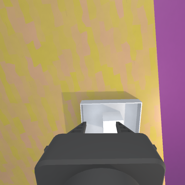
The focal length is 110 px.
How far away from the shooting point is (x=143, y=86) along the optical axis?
327mm

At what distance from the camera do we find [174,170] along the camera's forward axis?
137.3cm

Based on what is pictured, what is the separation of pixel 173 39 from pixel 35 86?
1227mm

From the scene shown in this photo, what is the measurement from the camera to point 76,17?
29.2 cm

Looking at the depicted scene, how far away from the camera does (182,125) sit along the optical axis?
1.19 metres

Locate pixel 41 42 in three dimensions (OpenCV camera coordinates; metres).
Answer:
(-0.137, -0.136, 0.315)

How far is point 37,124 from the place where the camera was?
385 millimetres

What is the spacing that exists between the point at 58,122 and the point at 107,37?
12.08 inches

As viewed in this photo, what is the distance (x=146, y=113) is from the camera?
35.1cm

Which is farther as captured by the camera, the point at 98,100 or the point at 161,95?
the point at 161,95

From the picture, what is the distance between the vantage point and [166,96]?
43.70 inches

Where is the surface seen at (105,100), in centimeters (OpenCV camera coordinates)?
(4.1, 2.5, 34.1)

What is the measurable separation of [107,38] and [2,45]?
0.29 m

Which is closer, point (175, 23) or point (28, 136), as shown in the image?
point (28, 136)

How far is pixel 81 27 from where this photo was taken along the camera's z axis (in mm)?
297

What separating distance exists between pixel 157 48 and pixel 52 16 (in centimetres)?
103.6
